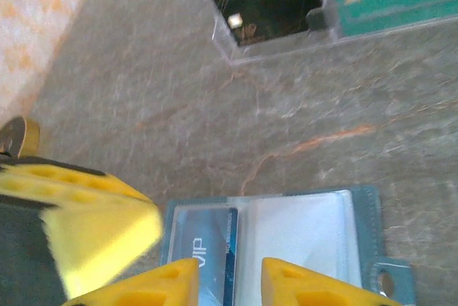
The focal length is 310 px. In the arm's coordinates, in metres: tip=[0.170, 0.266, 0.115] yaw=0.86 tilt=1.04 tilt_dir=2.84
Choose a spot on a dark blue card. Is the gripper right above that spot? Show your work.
Dark blue card: at (207, 254)
Spot straight below the gripper: (336, 288)
Error right in the image ≈ -0.085 m
Error up in the image ≈ 0.025 m
Image right, in the arm's axes = (cos(yaw), sin(yaw)) = (cos(0.86), sin(0.86)) = (0.652, 0.758)
Image up, in the arm's axes = (-sin(yaw), cos(yaw)) = (-0.758, 0.652)
Move = error right * image right + error up * image up = -0.085 * (0.652, 0.758) + 0.025 * (-0.758, 0.652) = (-0.074, -0.048) m
New position = tip + move = (0.170, 0.266) + (-0.074, -0.048) = (0.096, 0.218) m
Distance to move = sqrt((-0.074)^2 + (-0.048)^2) = 0.088 m
Lined up (within 0.02 m)? 0.088 >= 0.02, so no
